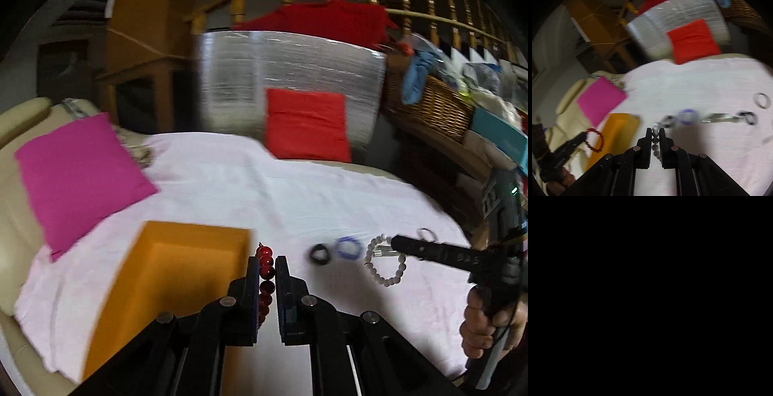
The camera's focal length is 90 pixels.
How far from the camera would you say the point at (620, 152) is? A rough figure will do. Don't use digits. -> twenty-eight centimetres
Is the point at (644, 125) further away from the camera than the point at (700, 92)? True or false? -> true
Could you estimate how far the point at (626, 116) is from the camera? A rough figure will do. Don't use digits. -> thirty-seven centimetres
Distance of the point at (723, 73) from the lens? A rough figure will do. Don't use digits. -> thirty-one centimetres
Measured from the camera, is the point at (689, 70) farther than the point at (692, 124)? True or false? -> true
